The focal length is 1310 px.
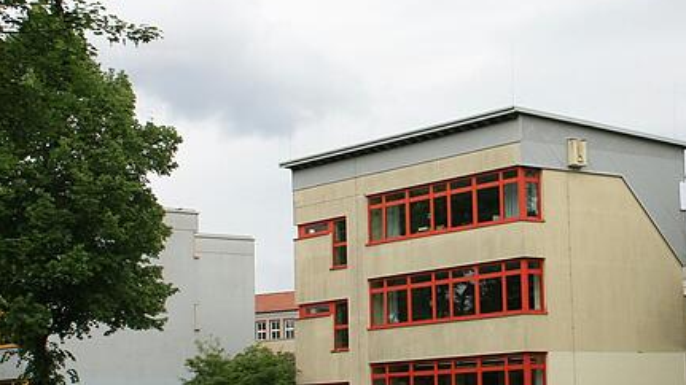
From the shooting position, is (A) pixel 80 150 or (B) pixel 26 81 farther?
(A) pixel 80 150

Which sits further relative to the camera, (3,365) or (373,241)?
(3,365)

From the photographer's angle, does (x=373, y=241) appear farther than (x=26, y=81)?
Yes

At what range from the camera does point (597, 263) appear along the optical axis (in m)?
44.3

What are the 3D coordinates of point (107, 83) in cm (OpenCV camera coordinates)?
(-753, -350, 4271)

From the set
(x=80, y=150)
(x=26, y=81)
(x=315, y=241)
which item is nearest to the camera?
(x=26, y=81)

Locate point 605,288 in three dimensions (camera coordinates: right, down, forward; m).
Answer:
(8.95, 3.29, 44.27)

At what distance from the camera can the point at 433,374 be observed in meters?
45.2

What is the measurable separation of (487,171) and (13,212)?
1530 centimetres

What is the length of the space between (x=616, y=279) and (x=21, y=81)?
34.1 meters

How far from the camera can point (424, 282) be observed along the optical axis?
151ft

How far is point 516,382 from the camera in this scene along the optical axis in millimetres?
42420

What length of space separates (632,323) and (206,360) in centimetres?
1674

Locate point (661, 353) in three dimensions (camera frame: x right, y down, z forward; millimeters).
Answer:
(11250, 5718, 45770)

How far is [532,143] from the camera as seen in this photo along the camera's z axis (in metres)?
43.1

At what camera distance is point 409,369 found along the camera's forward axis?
46.1m

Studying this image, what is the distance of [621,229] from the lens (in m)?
45.3

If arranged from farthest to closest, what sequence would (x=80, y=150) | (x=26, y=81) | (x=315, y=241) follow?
1. (x=315, y=241)
2. (x=80, y=150)
3. (x=26, y=81)

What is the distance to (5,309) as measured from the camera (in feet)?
125

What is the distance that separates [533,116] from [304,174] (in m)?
11.5

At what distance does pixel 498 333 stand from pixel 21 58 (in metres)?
31.6

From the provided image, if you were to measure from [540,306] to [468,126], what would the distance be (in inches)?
258

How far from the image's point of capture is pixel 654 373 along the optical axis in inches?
1783
